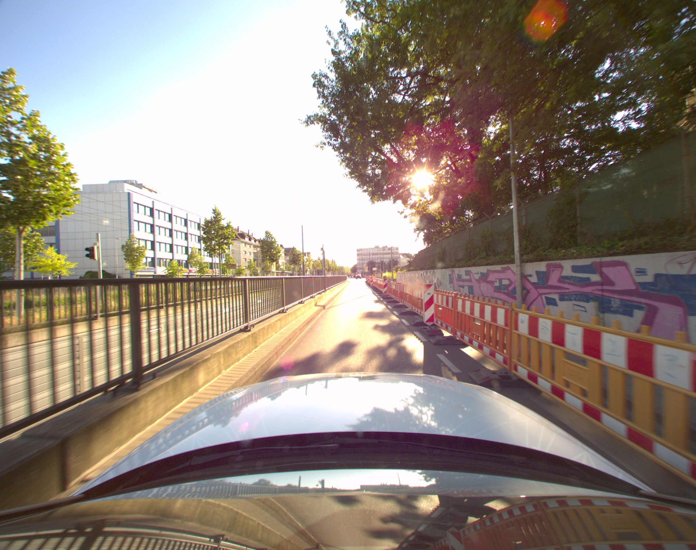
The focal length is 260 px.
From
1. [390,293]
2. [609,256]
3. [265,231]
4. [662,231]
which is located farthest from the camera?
[265,231]

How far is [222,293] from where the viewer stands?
4.11 meters

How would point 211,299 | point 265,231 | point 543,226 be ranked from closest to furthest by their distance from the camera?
point 211,299
point 543,226
point 265,231

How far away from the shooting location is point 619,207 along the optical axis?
6401 millimetres

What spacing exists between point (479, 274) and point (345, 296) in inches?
401

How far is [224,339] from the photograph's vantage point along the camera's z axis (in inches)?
158

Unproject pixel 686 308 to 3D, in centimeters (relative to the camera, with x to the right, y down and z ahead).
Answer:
(491, 52, 383)

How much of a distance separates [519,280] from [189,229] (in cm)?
7277

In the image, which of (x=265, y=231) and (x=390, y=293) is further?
(x=265, y=231)

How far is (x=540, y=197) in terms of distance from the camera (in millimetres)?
9103

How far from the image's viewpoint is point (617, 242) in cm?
527

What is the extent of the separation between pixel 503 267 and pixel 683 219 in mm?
3833

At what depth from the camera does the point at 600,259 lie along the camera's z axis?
5197mm

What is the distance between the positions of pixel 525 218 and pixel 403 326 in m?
6.88

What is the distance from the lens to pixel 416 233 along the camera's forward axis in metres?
50.4

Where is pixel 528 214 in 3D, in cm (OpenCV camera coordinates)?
(665, -222, 987)

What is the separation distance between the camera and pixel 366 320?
862 cm

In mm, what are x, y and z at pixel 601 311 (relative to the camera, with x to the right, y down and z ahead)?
(4962, 747, 5191)

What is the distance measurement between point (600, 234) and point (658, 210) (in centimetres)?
137

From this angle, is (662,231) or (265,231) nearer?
(662,231)

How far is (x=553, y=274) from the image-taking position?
6.42m

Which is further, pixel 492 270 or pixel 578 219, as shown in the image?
pixel 492 270

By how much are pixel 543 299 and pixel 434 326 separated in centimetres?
290
